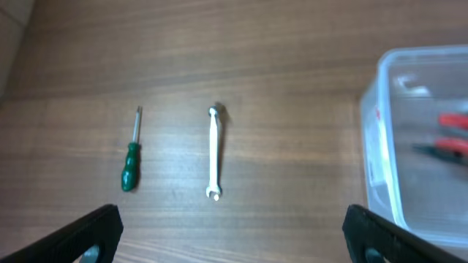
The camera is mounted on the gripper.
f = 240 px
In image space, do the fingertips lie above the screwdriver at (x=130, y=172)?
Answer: No.
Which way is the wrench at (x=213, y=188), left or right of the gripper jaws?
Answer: Left, that's it.
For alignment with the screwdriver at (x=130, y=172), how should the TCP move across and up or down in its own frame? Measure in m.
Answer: Go 0.153m left and 0.134m down.
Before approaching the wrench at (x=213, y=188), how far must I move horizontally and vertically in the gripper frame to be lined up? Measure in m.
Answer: Move the gripper 0.029m left and 0.146m down.
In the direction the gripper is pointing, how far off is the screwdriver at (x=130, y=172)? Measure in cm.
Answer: Around 21.6cm to go.
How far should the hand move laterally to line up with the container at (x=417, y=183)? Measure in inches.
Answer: Looks like 9.0in right.
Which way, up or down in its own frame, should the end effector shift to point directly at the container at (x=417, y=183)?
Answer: Move the gripper down.
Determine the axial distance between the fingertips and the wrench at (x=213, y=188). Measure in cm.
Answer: Roughly 19.4cm.
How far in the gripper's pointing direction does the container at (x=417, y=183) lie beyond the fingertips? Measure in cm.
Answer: I'd say 16.6cm.
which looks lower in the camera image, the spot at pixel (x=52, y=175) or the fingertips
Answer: In the camera image, the fingertips appear lower than the spot at pixel (x=52, y=175).
